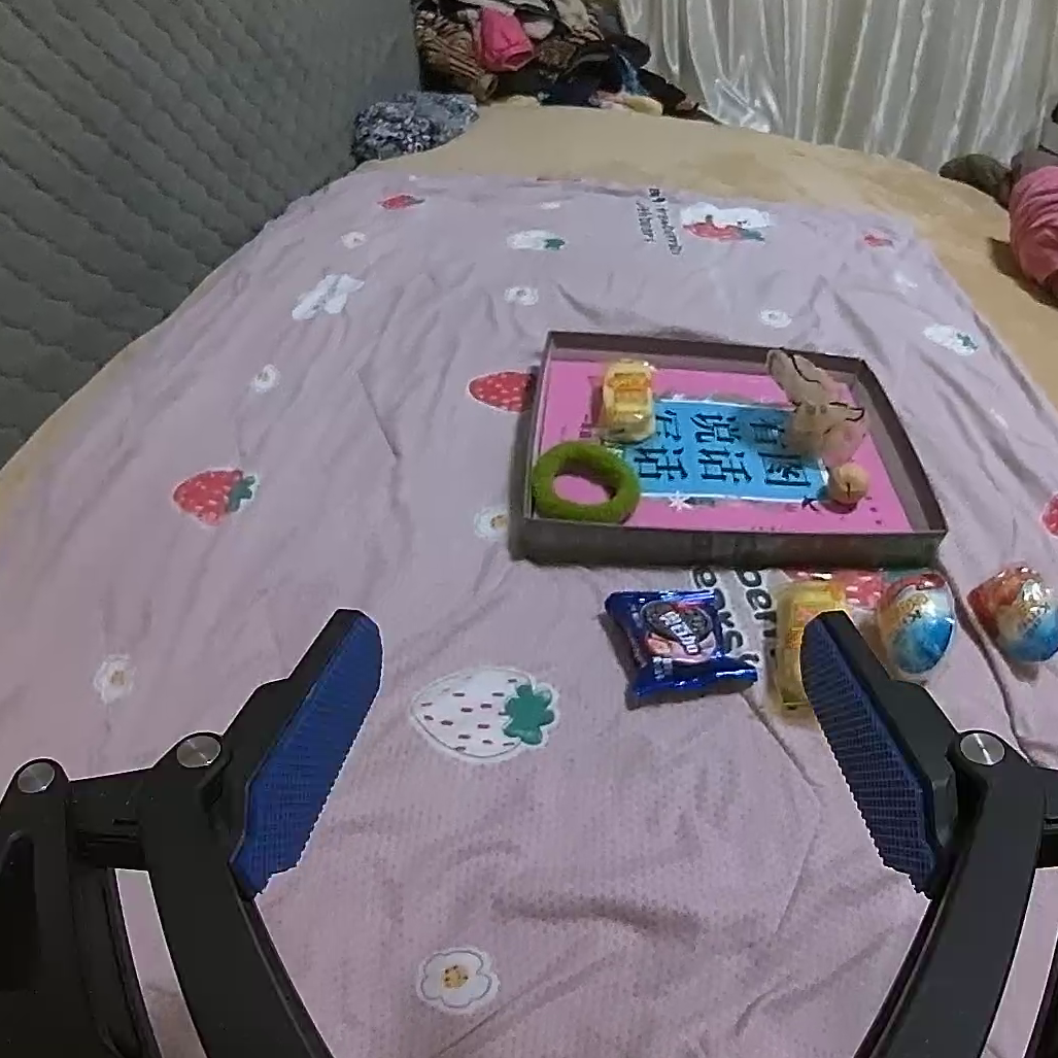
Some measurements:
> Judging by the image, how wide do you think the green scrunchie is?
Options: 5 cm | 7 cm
7 cm
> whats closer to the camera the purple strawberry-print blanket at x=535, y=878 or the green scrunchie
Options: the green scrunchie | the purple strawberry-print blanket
the purple strawberry-print blanket
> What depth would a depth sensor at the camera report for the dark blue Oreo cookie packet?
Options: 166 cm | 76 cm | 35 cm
35 cm
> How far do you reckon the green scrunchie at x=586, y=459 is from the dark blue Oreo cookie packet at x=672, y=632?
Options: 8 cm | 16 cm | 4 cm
16 cm
